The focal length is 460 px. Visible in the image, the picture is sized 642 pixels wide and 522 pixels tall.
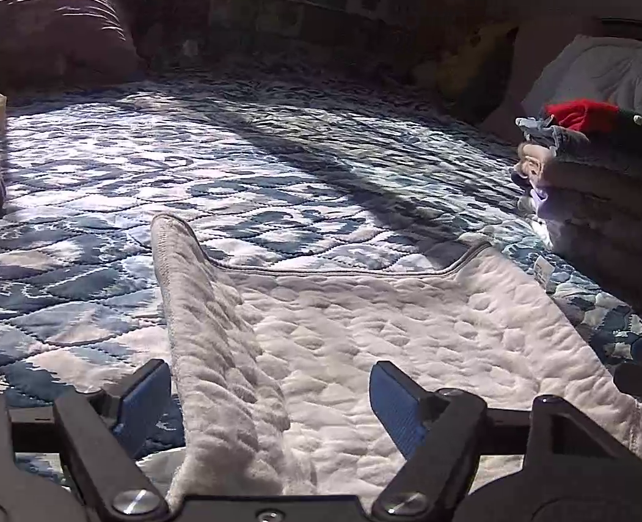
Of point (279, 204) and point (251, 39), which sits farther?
point (251, 39)

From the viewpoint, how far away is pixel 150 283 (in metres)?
0.301

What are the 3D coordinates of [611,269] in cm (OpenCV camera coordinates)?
(38.6, 1.0, 51.2)

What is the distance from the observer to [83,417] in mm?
82

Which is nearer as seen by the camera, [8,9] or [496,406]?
[496,406]

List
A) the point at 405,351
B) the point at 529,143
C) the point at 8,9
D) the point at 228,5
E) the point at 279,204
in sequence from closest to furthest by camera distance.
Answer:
the point at 405,351, the point at 279,204, the point at 529,143, the point at 8,9, the point at 228,5

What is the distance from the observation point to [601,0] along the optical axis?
1168 millimetres

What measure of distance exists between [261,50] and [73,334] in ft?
5.293

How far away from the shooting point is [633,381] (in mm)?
184

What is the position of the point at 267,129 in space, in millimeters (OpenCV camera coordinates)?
(-96, -242, 810)

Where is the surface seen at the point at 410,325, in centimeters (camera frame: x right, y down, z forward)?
(6.1, 4.3, 30.4)

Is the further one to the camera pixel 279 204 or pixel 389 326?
pixel 279 204

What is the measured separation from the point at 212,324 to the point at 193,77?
1.258 metres

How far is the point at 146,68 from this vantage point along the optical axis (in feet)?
4.372

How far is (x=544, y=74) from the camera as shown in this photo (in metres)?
1.117

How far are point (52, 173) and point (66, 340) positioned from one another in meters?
0.300

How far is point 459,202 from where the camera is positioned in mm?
611

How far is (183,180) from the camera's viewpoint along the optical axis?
473 mm

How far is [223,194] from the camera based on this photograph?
45.9cm

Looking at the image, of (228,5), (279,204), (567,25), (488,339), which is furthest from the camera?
(228,5)

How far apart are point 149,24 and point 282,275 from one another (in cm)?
149.5

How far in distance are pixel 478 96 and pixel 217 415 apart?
1.674m

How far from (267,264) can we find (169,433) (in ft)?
0.604
